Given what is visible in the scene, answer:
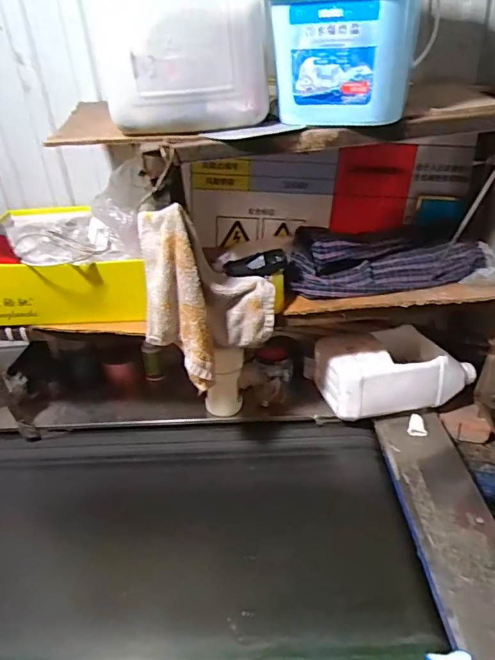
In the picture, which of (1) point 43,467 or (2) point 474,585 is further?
(1) point 43,467

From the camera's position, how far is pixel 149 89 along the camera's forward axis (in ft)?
2.21

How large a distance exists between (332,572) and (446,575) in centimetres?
15.8

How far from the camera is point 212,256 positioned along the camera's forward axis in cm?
104.9

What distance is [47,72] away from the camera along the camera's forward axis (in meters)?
0.93

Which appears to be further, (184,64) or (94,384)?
(94,384)

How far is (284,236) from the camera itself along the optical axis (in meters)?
1.03

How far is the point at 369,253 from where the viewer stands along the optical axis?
0.93 meters

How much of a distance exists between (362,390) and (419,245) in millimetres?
296

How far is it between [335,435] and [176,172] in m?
0.59

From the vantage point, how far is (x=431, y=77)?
896mm

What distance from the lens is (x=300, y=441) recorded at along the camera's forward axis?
97.7 cm

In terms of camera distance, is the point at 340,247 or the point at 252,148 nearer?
the point at 252,148

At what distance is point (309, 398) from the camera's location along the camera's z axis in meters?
1.04

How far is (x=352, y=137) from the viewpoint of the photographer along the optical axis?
69.2cm

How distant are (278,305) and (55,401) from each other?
1.809 feet

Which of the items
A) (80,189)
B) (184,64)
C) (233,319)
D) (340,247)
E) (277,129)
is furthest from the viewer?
(80,189)

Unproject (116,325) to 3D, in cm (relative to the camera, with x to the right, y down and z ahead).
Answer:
(-23.3, -0.7, 87.6)

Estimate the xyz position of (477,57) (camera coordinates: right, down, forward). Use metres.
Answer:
(0.413, -0.489, 0.882)

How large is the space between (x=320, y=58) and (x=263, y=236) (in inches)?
17.38

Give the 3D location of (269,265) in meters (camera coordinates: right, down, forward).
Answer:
(0.039, -0.114, 0.864)

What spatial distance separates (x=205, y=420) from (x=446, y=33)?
0.85 meters

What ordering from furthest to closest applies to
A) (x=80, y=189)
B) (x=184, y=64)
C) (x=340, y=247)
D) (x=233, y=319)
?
(x=80, y=189)
(x=340, y=247)
(x=233, y=319)
(x=184, y=64)
